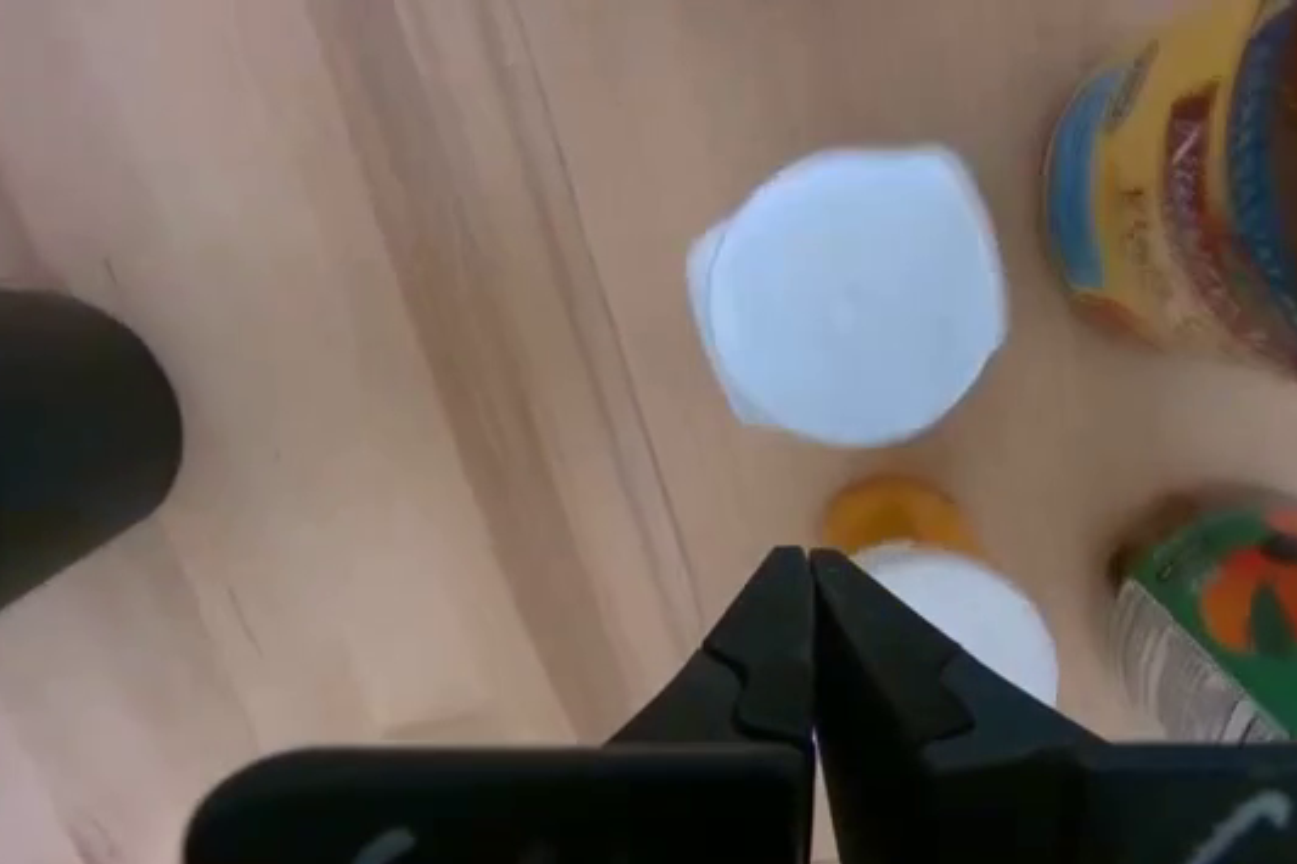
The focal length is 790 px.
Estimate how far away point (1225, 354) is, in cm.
12.9
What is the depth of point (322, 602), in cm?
27.0
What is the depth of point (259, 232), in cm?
24.4
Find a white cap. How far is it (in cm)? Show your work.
Position in the image: (850, 268)
Endpoints: (705, 348), (996, 251)
Span in pixels = √((996 − 705)² + (348 − 251)²) = 307 px
True span ≈ 4.1 cm
Depth = focal length × true span / span in pixels = 790 × 4.1 / 307 = 10.6 cm
